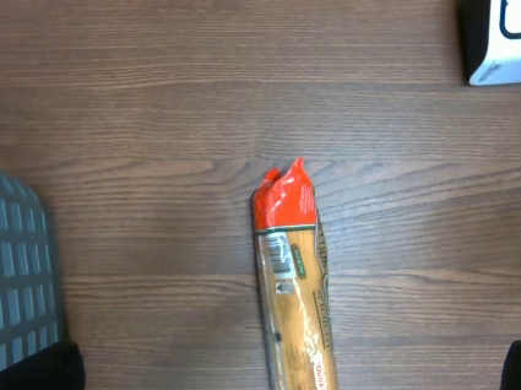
Laterally, the white barcode scanner lies away from the gripper tips by 23.0 cm right.
The distance from the camera to the white barcode scanner is 39.5 cm.
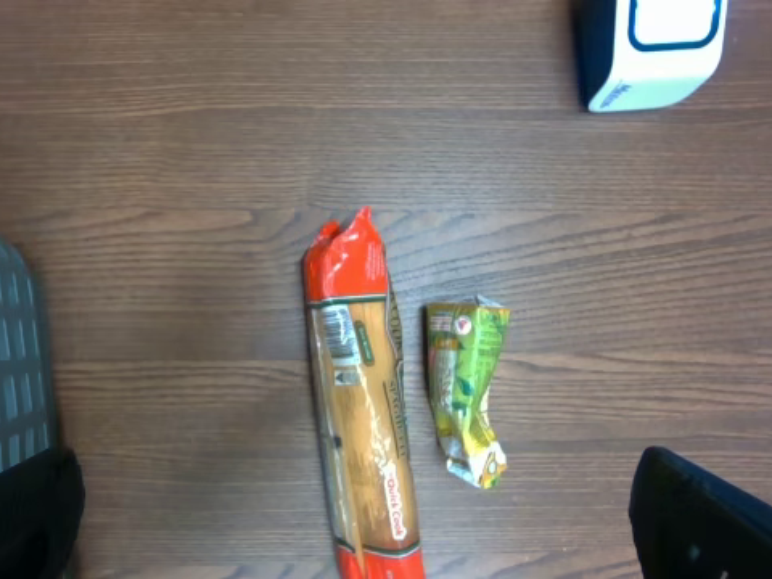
Laterally, the small green packet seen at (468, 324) lies away from the gripper tips by 8.6 cm right.
The distance from the camera to the white barcode scanner is 39.5 cm.
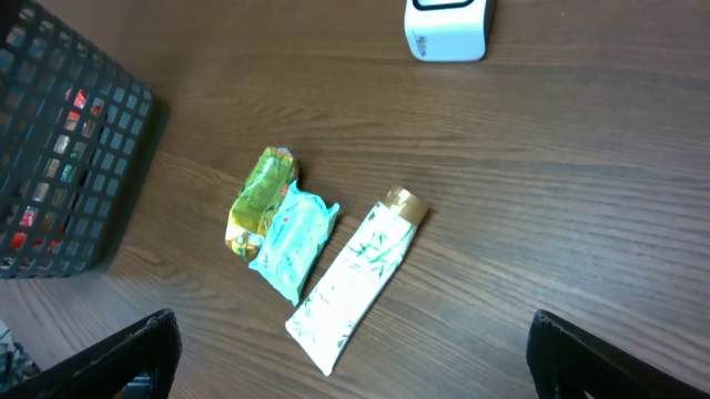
Laterally, the teal packet lies away from the gripper tips by 5.8 cm left.
The distance from the camera to the teal packet is 42.9 cm.
